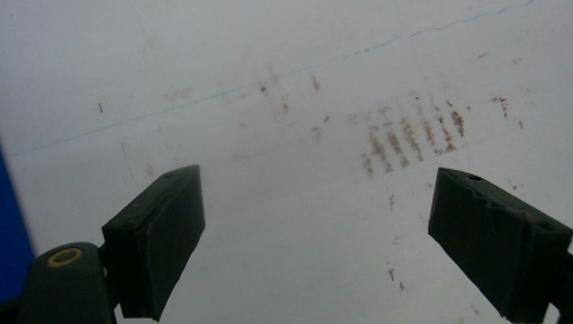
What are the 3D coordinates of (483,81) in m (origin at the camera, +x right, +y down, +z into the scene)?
(0.128, -0.053, 0.189)

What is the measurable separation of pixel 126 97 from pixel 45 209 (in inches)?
3.04

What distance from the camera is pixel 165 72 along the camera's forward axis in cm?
17.2

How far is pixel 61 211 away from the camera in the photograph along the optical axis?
6.44 inches

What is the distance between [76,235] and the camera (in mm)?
164

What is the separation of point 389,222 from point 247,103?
11.3 cm

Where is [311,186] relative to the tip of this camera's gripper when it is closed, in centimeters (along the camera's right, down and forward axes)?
(0.5, 0.7, 6.3)

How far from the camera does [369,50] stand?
183 millimetres

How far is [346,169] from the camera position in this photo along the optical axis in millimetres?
179

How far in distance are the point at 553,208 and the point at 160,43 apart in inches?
10.62

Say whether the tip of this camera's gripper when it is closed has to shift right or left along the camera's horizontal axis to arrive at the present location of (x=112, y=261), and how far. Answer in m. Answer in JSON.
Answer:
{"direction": "left", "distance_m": 0.048}

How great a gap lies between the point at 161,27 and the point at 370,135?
0.464 feet

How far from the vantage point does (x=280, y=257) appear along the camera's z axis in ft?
0.570

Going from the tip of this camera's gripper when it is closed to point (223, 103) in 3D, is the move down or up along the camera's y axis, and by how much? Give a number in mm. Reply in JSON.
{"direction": "up", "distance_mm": 43}

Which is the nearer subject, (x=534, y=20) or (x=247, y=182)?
(x=247, y=182)

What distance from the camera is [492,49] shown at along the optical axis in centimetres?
19.1

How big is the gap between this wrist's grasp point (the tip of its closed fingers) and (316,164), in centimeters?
6.5

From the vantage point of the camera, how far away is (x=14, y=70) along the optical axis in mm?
164

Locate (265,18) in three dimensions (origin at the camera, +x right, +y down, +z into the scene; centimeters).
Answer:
(-1.3, -8.8, 17.8)

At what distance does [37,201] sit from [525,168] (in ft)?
0.975

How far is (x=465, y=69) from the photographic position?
0.189m

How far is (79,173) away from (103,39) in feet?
0.258

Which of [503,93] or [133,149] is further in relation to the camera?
[503,93]

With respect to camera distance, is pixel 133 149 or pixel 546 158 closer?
pixel 133 149

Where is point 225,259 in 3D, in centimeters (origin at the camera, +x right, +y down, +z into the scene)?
(-3.6, 5.7, 17.1)
